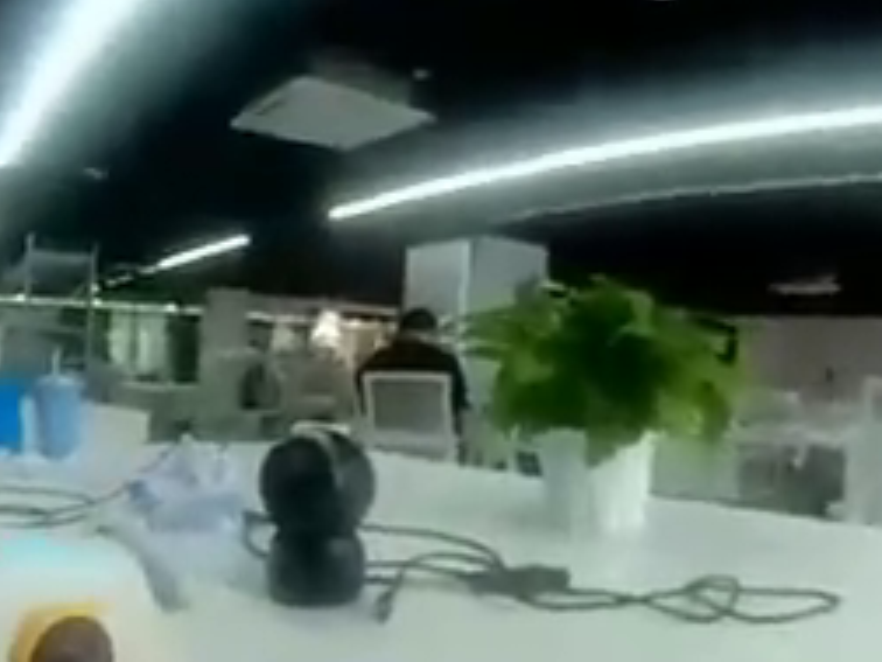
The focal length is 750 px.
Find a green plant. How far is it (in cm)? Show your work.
Pixel: (596, 359)
Opposite edges: (493, 389), (726, 341)
Size in pixels = √((726 − 493)² + (389 − 341)²) = 238 px
Actual size ≈ 29.8 cm
Distance = focal length × actual size ÷ size in pixels = 750 × 29.8 ÷ 238 = 93.9 cm
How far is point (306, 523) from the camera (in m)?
0.590
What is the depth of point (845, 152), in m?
3.936
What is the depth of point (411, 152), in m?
4.844
